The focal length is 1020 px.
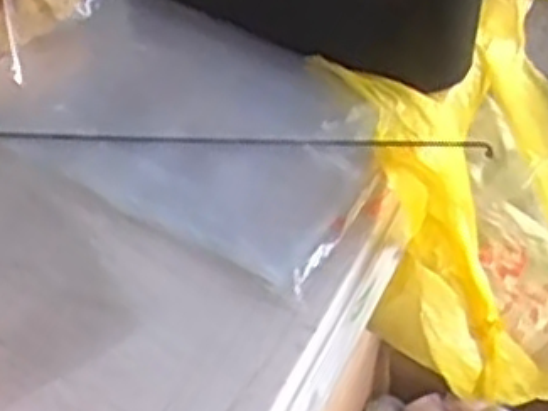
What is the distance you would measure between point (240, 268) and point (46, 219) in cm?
7.8

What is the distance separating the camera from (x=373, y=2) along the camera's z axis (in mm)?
457

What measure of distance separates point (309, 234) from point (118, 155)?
0.287ft

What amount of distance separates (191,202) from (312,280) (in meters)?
0.06

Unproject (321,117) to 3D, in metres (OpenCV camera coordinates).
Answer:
(0.020, -0.038, 0.435)

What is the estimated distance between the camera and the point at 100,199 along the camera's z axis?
397 millimetres

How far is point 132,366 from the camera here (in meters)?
0.34

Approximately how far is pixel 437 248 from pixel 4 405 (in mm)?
166

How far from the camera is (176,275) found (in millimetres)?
370

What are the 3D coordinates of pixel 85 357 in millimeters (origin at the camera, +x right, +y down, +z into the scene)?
(-63, 51, 340)

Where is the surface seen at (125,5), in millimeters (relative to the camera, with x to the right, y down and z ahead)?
(-74, -100, 502)

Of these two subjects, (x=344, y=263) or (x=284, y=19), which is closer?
(x=344, y=263)

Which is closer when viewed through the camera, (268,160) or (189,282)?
(189,282)

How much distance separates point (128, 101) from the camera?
0.44 meters

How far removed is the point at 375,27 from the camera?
459mm

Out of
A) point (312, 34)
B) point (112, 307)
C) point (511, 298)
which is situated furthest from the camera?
point (511, 298)

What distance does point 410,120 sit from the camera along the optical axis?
17.33 inches

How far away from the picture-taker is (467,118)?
0.48 meters

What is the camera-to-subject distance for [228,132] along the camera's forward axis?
42.8 centimetres

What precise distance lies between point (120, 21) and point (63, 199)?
13.1 centimetres

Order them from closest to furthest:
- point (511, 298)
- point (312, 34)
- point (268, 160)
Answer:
point (268, 160)
point (312, 34)
point (511, 298)

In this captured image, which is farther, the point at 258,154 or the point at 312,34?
the point at 312,34

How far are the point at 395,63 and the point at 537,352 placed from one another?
0.600 feet
